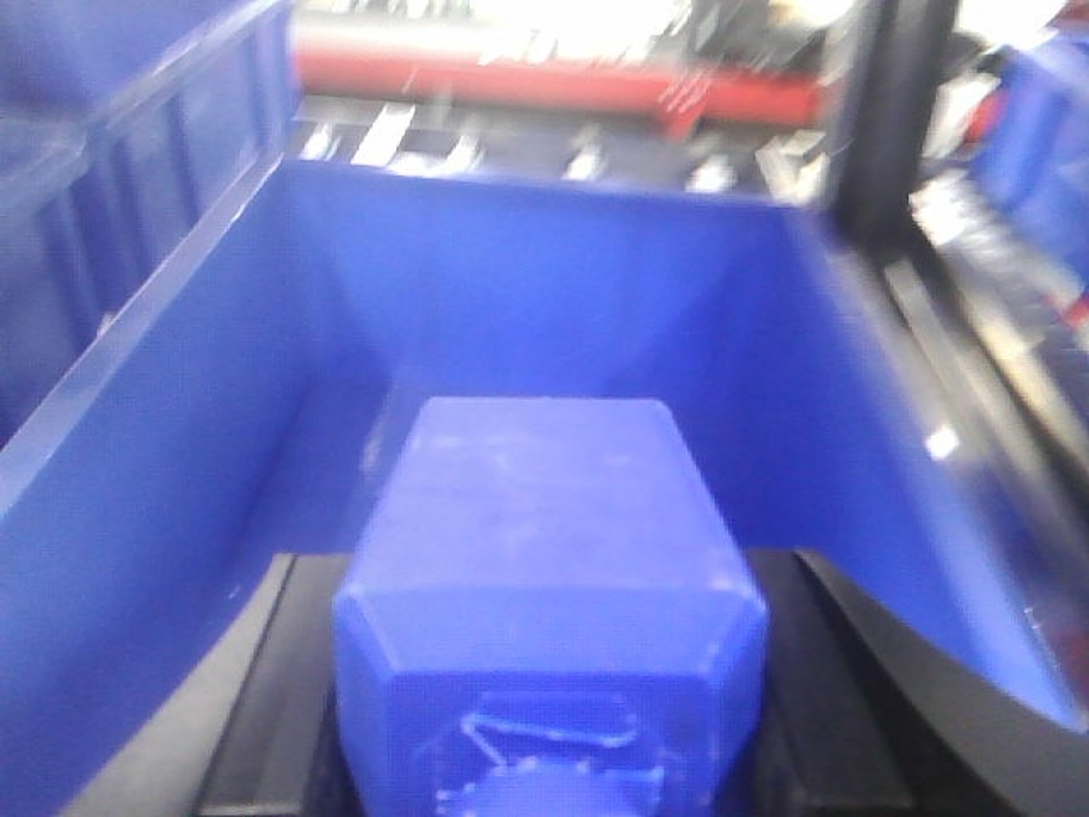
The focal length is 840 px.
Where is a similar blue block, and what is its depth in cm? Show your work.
Pixel: (553, 617)
Edges: (336, 607), (763, 607)
Size in pixels = 763 − 336 = 427 px
Physical size ≈ 3.9 cm
Depth = focal length × physical size ÷ size in pixels = 840 × 3.9 ÷ 427 = 7.7 cm
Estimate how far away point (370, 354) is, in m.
0.60
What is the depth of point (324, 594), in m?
0.10
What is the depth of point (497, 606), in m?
0.07
